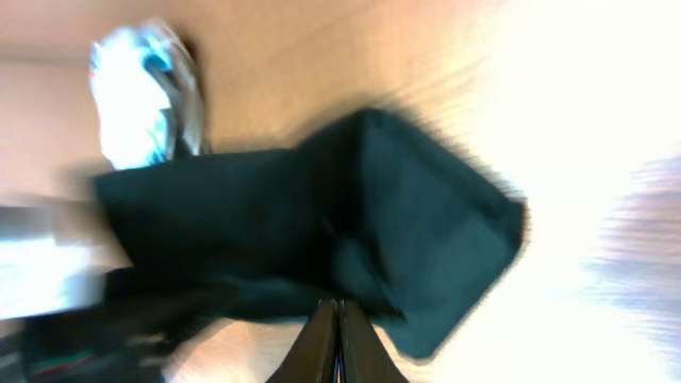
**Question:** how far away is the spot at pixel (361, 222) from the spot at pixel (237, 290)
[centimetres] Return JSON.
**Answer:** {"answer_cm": 17.2}

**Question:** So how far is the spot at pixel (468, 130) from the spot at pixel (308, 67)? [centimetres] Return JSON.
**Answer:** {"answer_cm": 21.8}

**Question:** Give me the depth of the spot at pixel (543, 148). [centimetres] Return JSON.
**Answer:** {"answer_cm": 26.8}

